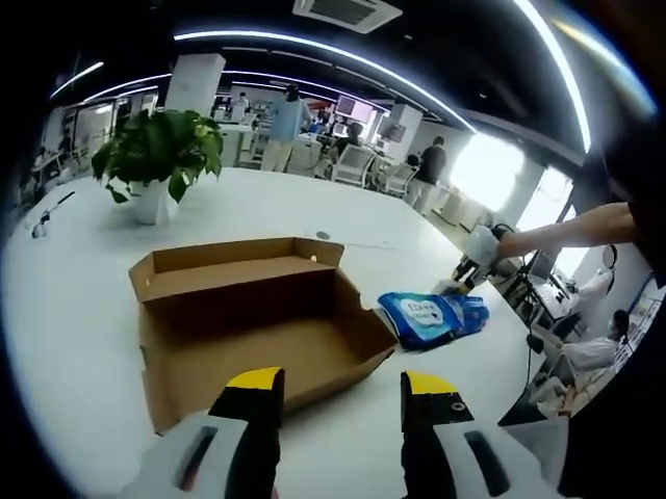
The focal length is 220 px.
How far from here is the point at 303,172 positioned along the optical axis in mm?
2673

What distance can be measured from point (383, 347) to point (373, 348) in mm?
21

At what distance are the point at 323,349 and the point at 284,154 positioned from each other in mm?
2567

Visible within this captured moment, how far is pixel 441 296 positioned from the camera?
0.482m

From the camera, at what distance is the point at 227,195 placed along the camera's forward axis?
603 mm

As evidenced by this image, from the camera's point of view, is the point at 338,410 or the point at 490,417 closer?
the point at 338,410

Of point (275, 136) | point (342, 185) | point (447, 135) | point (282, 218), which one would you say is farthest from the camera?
point (447, 135)

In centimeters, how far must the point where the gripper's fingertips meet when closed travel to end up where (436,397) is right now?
6.4

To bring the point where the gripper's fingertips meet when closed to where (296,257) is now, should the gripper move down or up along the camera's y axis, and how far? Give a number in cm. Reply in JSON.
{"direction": "up", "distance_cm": 7.4}

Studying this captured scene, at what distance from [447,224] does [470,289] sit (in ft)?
13.048

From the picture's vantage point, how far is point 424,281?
0.582 meters

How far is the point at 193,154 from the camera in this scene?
1.211 feet

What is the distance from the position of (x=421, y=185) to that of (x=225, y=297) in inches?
123.17

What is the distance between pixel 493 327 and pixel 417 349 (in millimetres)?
336

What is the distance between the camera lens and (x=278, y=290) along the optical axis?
30.0cm

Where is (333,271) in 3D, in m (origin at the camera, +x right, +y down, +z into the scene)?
(-0.013, 0.004, 0.339)

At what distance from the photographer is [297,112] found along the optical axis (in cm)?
193.8

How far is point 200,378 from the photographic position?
211 mm

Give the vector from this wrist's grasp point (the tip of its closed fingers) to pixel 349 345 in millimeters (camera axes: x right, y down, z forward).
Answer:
(13, 70, 209)

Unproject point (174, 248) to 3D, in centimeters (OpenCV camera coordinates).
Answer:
(-28.7, -3.5, 29.4)

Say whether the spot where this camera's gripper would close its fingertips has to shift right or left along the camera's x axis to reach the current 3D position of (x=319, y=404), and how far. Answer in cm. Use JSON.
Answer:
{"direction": "left", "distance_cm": 2.7}

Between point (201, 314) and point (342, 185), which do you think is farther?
point (342, 185)

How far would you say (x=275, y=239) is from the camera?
419 mm

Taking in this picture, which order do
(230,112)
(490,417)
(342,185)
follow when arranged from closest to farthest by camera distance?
1. (490,417)
2. (342,185)
3. (230,112)

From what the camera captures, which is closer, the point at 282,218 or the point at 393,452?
the point at 393,452

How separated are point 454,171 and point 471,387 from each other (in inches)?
199.91

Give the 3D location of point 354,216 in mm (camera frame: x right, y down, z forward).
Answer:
(43, -188, 773)
